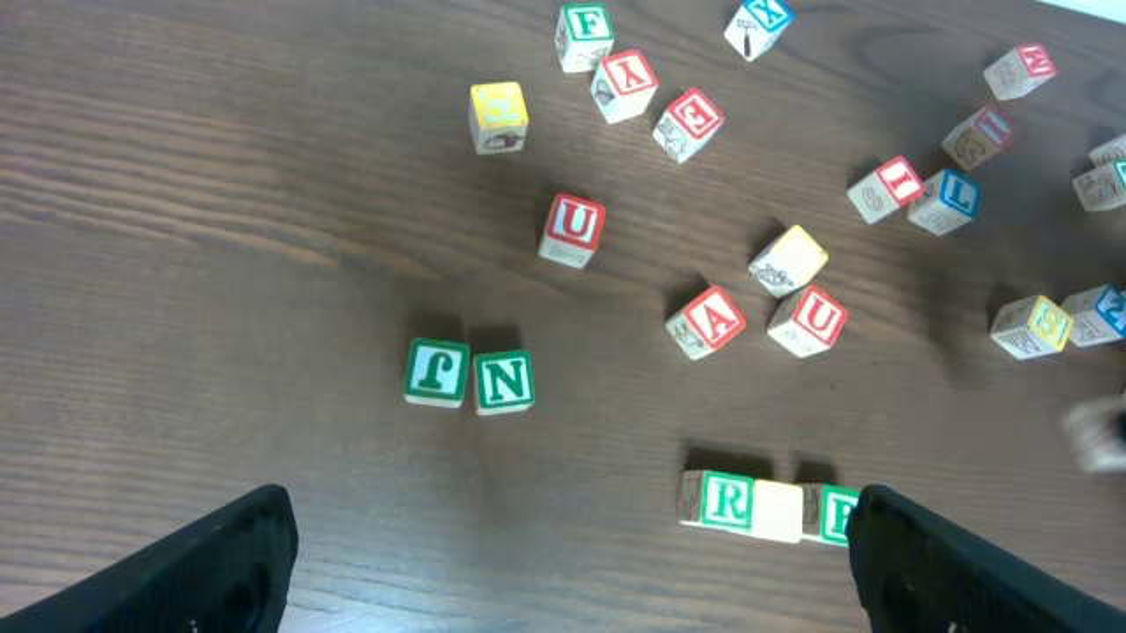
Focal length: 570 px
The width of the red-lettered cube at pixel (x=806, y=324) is 4 cm.
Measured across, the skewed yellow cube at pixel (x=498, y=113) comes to 3 cm.
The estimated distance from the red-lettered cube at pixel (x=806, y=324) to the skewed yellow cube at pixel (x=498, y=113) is 22 cm.
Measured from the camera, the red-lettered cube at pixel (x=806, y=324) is 34 cm away.
